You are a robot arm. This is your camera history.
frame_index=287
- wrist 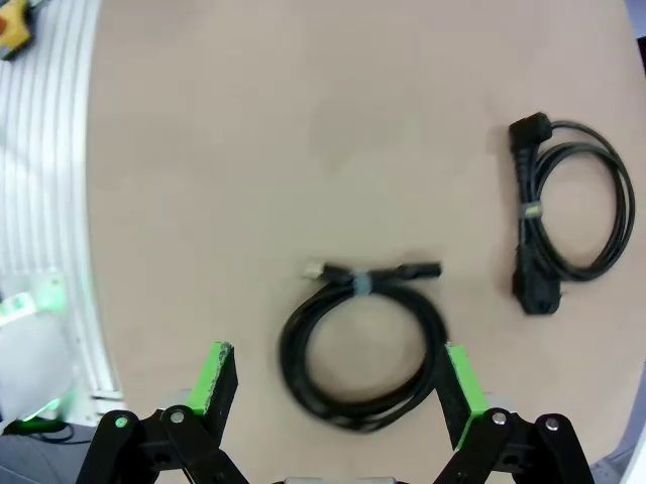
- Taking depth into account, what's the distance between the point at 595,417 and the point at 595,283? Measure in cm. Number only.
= 18.1
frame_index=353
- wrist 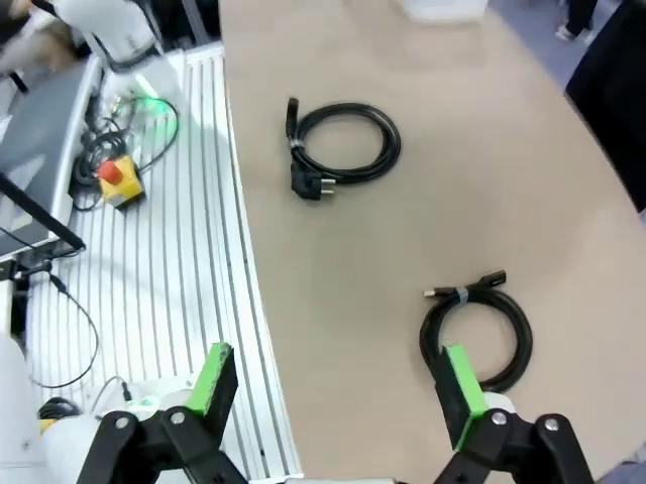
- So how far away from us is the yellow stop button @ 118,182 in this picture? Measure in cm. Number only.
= 61.7
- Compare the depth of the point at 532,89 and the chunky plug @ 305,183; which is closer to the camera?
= chunky plug @ 305,183
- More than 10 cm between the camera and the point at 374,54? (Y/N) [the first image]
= Y
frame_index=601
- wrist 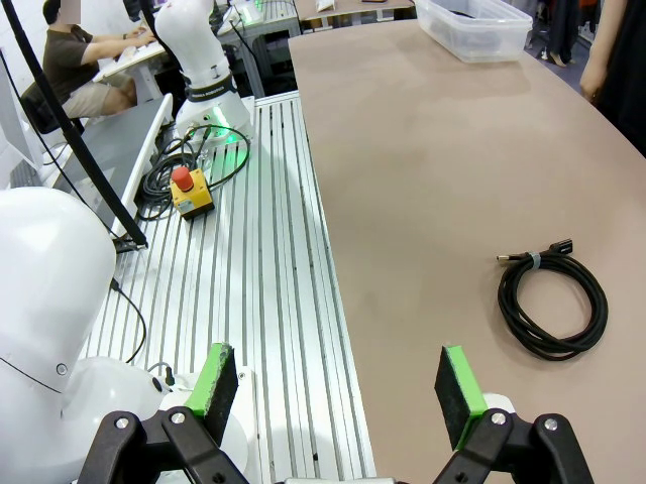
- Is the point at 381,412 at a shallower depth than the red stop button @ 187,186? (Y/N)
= Y
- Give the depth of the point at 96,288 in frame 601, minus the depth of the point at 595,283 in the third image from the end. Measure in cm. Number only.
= -8.2
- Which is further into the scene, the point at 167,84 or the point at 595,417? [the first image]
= point at 595,417
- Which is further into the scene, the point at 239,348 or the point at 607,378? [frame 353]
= point at 239,348
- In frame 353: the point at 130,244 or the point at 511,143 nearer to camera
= point at 511,143
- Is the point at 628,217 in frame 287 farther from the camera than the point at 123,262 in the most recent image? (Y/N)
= N
